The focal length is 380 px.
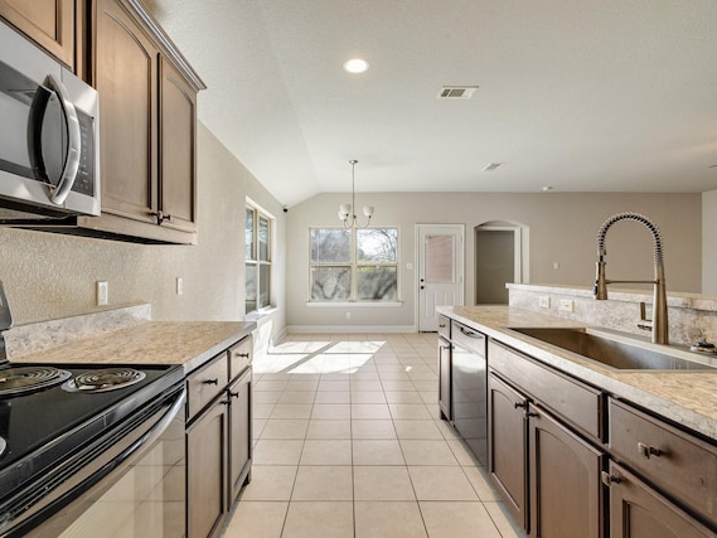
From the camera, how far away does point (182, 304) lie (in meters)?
2.60

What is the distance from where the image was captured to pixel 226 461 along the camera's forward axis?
5.35ft

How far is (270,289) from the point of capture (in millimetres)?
6146

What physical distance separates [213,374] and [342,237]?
19.0 feet

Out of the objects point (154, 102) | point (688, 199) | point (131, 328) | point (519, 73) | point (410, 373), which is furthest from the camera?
point (688, 199)

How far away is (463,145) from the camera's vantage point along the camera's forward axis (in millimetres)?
4518

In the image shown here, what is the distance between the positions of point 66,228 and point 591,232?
8.02 metres

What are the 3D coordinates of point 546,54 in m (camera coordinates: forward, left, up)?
(2.60, -1.28, 1.46)

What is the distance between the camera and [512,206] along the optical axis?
7193 millimetres

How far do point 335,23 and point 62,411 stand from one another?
7.75ft

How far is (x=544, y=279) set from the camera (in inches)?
284

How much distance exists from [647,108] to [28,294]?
4.70 meters

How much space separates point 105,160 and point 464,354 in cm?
206

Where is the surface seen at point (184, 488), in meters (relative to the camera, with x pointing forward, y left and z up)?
(1.23, 0.56, -0.71)

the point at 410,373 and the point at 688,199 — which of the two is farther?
the point at 688,199

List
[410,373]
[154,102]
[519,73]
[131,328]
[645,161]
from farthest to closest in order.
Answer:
[645,161]
[410,373]
[519,73]
[131,328]
[154,102]

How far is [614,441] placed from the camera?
3.37ft

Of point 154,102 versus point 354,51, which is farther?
point 354,51

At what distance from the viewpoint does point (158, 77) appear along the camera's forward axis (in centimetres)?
165

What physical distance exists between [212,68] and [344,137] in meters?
2.06

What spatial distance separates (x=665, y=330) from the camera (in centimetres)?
150

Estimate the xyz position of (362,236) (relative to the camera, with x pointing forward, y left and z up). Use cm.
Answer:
(722, -7, 62)
